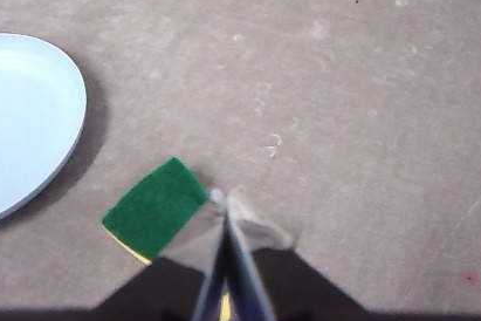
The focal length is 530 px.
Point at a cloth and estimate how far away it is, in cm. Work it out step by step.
Location: (156, 206)
Edges: (122, 244), (194, 173)
Span in the image = √((194 - 122)² + (244 - 173)²) = 101 px
True span ≈ 6.6 cm
Distance from the camera = focal length × true span / span in the image = 530 × 6.6 / 101 = 34.6 cm
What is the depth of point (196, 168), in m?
0.410
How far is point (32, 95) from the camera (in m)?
0.461
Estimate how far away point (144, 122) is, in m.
0.442
